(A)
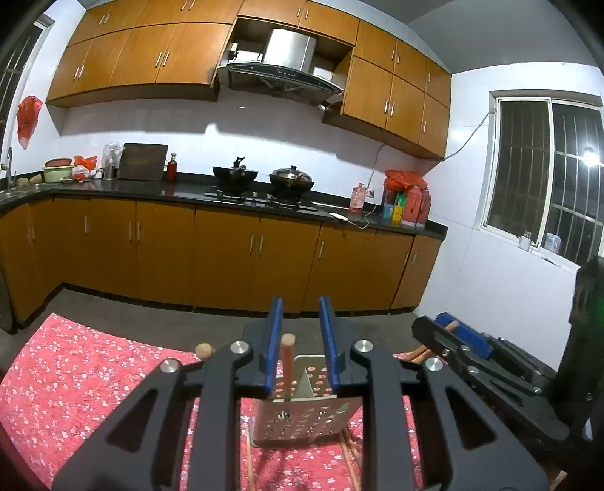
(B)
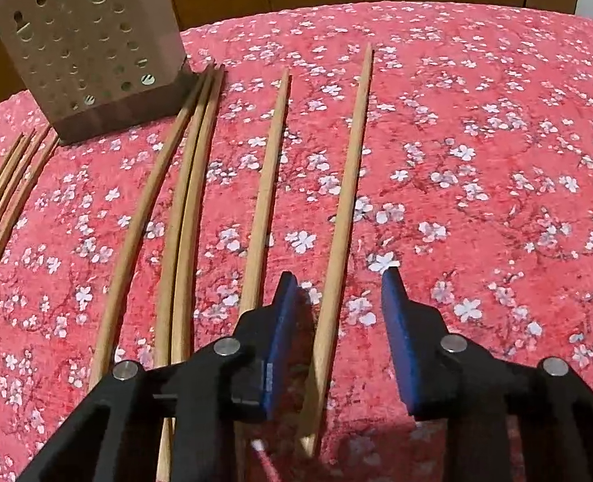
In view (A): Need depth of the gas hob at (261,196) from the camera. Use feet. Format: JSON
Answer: {"answer_ft": 4.8}
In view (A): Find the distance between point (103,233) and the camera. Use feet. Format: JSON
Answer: {"answer_ft": 3.4}
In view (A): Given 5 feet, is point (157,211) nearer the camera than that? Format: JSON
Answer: {"answer": true}
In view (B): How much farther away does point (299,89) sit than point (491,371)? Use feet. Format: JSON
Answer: {"answer_ft": 0.5}
